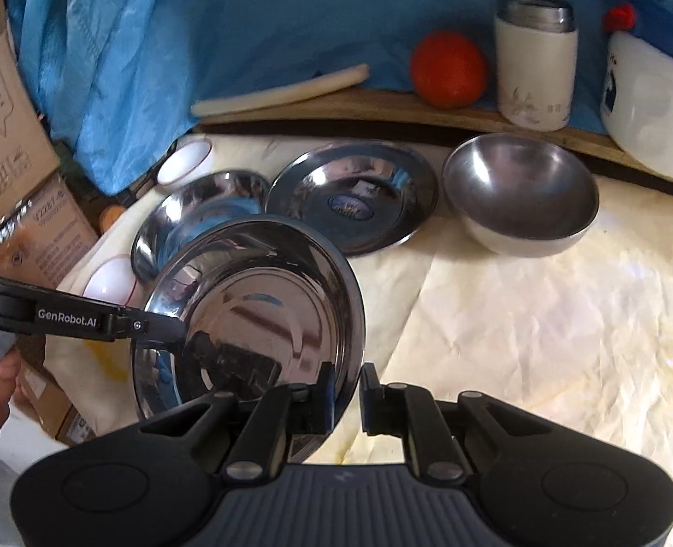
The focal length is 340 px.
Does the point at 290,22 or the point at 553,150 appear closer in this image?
the point at 553,150

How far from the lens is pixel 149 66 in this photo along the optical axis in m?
0.304

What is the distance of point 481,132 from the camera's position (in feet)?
0.920

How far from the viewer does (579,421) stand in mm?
156

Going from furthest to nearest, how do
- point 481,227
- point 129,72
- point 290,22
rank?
1. point 290,22
2. point 129,72
3. point 481,227

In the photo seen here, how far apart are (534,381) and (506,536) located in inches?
7.14

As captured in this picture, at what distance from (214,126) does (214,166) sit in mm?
59

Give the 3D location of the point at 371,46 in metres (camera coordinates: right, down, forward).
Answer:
(0.038, -0.258, 0.323)

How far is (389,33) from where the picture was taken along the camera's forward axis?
29.1 centimetres

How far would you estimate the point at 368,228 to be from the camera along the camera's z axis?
0.292m

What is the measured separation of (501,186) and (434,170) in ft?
0.237

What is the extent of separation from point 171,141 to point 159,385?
1.186 feet

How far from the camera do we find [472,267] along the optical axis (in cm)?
24.4

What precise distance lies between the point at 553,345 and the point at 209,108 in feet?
1.483

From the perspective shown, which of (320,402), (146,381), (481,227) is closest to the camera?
(320,402)

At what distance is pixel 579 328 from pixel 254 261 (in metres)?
0.221

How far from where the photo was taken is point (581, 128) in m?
0.228

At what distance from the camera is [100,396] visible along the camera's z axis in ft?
0.759

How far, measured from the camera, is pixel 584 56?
19.8 centimetres

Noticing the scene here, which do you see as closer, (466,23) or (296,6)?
(466,23)

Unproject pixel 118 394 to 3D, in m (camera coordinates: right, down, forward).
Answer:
(-0.187, 0.100, 0.232)

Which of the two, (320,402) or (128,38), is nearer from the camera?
(320,402)

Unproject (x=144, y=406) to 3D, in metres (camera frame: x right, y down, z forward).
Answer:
(-0.101, 0.068, 0.147)
